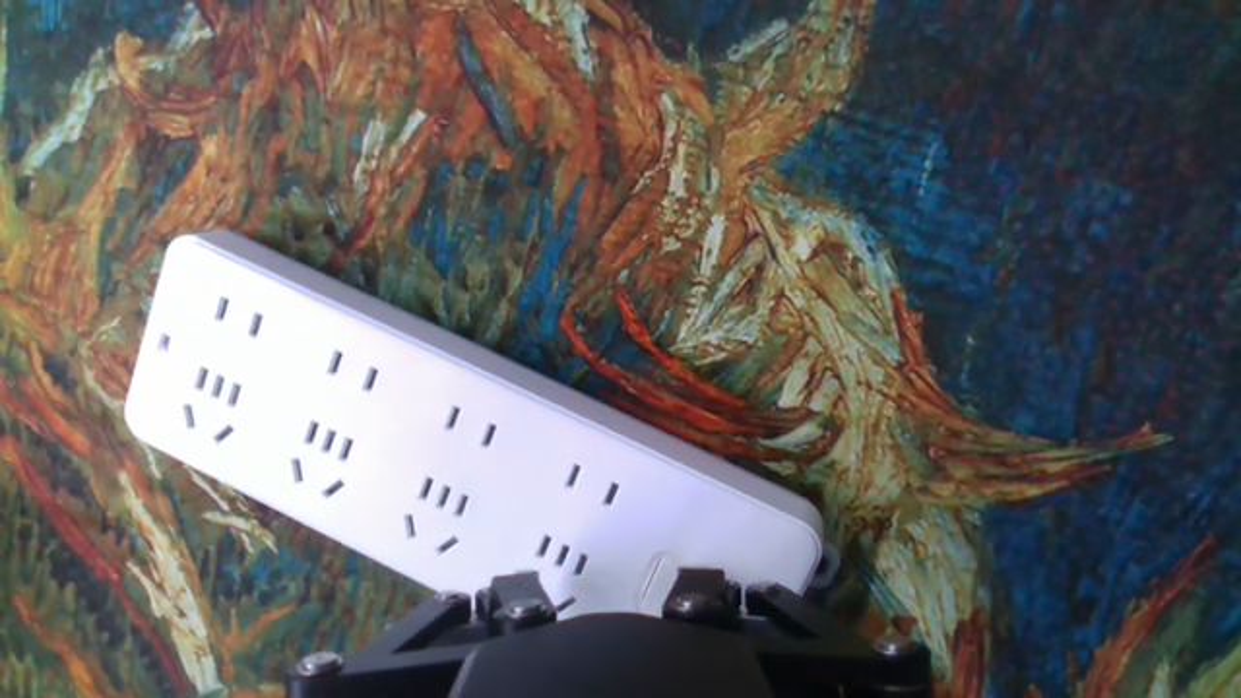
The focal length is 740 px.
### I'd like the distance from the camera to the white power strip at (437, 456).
264 millimeters

